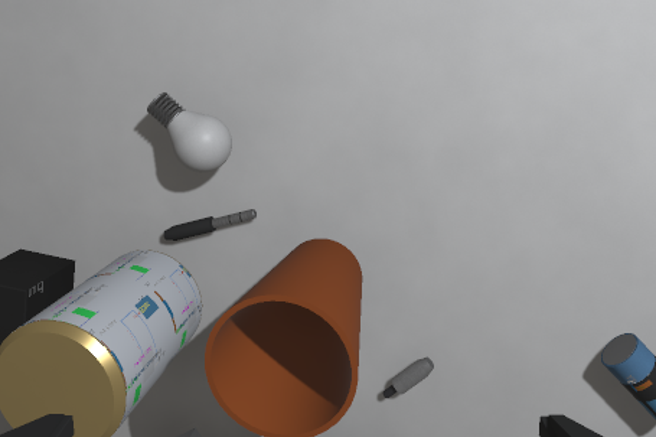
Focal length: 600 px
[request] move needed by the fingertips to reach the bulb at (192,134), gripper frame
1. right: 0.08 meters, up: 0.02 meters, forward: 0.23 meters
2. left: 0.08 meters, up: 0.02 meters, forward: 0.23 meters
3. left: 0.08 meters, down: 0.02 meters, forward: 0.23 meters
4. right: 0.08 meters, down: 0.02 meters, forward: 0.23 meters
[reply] 2. left: 0.08 meters, up: 0.02 meters, forward: 0.23 meters
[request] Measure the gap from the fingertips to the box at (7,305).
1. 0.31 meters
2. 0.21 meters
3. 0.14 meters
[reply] 1. 0.31 meters
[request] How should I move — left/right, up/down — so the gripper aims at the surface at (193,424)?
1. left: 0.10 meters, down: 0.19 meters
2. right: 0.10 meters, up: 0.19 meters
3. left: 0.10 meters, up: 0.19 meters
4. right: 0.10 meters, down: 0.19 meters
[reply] 1. left: 0.10 meters, down: 0.19 meters
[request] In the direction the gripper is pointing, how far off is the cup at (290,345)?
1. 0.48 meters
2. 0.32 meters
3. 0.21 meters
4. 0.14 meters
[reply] 3. 0.21 meters
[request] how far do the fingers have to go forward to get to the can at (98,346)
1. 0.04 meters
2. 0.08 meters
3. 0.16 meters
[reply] 3. 0.16 meters
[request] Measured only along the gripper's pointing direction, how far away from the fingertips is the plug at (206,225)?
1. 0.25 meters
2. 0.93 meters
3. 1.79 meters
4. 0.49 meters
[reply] 1. 0.25 meters
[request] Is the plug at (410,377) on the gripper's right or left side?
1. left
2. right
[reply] 2. right
